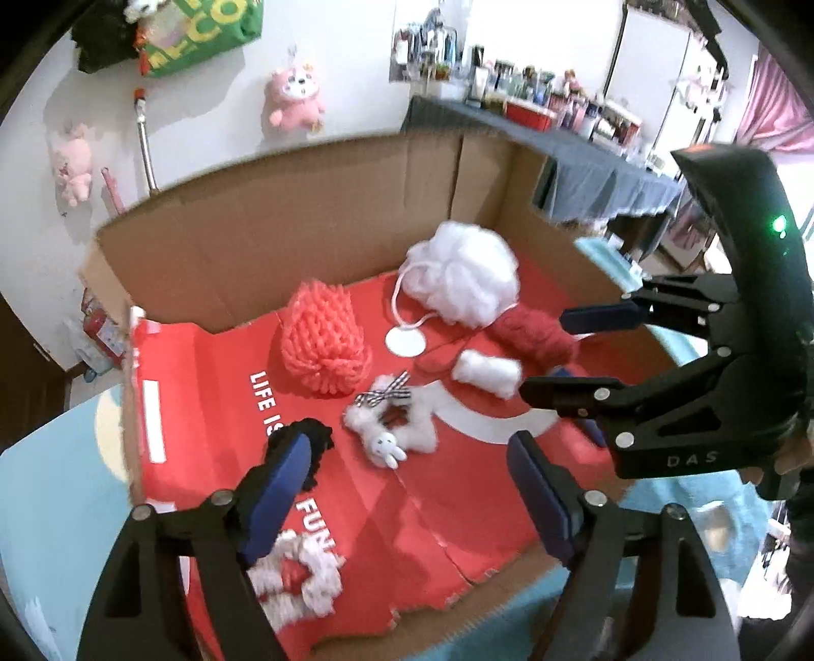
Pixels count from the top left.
Moving the cardboard box at column 216, row 251 which way, left or right, would make it more off-centre in the picture?
left
Using screen coordinates where y increases downward, is the dy needed to move a cursor from the white fluffy scrunchie at column 286, row 545 to the white fluffy wad at column 462, row 274 negative or positive?
negative
Which way in the image would the white fluffy wad at column 462, row 274 need to slide to cover the red puff at column 326, row 352, right or left?
left
To drag a cursor across this photo from the white fluffy wad at column 462, row 274 to the red puff at column 326, row 352, which way would you move the mouse, left or right?
left
Should the photographer's focus distance for the white fluffy scrunchie at column 286, row 545 be set nearer or farther compared with that for the white fluffy wad at column 462, row 274?
nearer
